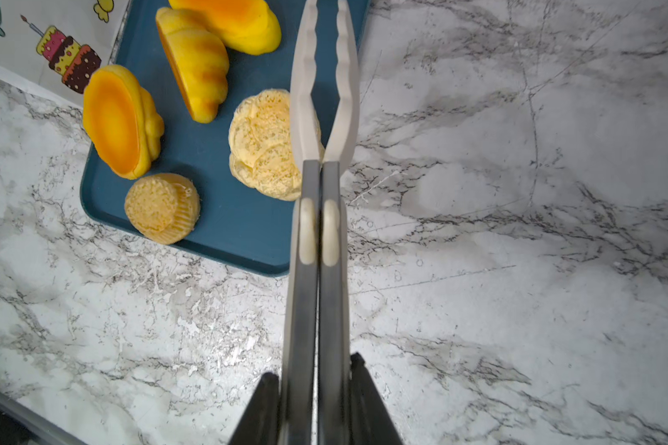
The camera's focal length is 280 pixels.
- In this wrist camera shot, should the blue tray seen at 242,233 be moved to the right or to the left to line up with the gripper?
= right
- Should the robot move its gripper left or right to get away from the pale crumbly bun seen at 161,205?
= right
